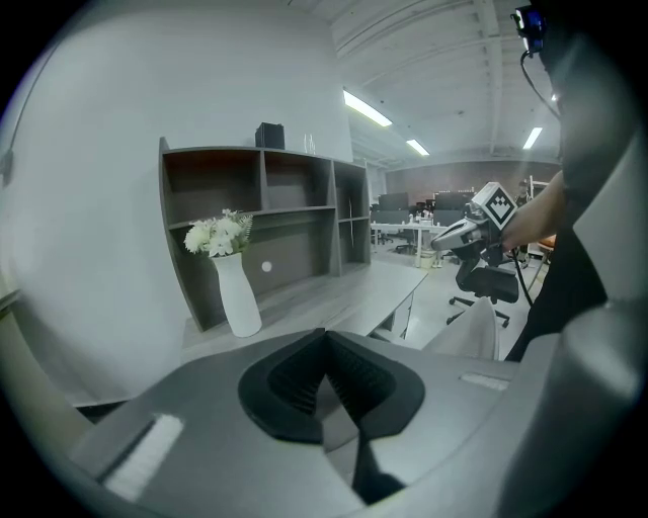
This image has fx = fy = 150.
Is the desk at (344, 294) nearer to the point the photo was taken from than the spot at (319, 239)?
yes
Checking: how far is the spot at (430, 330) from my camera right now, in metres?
1.149
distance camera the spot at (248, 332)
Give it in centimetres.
39.3
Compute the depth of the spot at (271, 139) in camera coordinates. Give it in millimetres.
463
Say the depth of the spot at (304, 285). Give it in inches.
27.6
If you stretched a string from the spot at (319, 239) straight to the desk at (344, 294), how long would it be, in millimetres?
344
